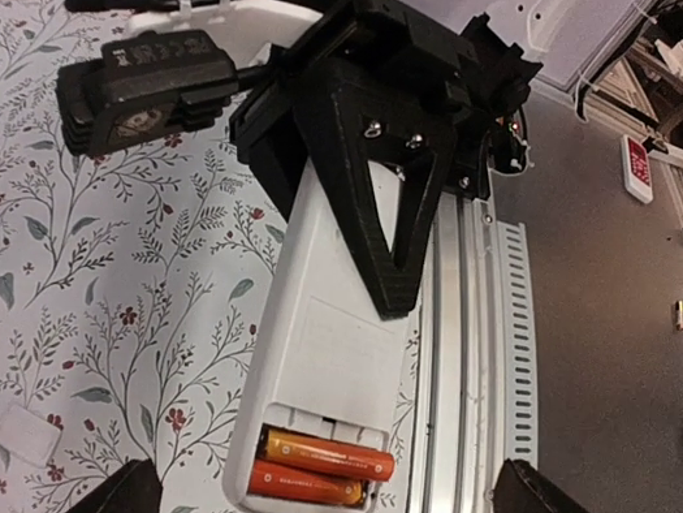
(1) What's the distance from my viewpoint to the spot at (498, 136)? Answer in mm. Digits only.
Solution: 521
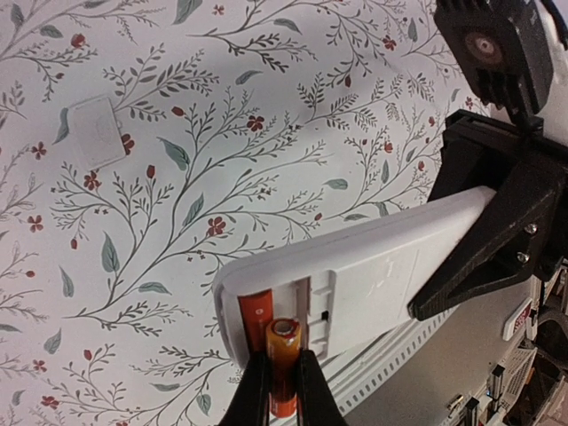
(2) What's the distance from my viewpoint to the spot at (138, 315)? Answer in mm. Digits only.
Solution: 219
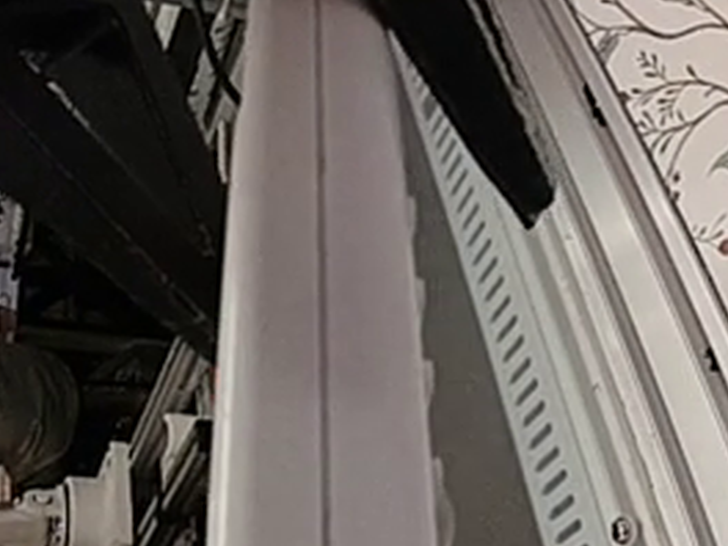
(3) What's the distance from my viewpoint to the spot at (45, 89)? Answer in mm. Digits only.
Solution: 112
